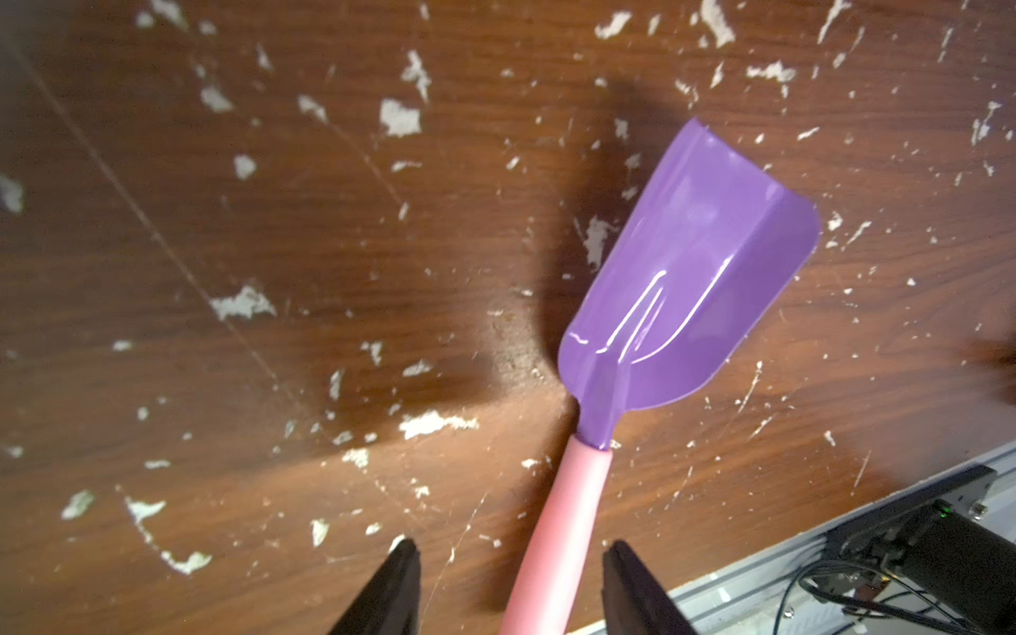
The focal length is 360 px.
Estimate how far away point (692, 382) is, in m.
0.136
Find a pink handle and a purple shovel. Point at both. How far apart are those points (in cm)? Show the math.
Pink handle: pixel (537, 611), depth ≈ 13.3 cm
Purple shovel: pixel (717, 239), depth ≈ 12.5 cm
Gap across the image ≈ 14.3 cm
Depth gap = 13.3 − 12.5 = 0.8 cm
Straight-line distance = √(gap across the image² + depth gap²) = √(14.3² + 0.8²) = 14.3 cm
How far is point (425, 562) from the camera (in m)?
0.147
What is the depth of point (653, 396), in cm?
14.0
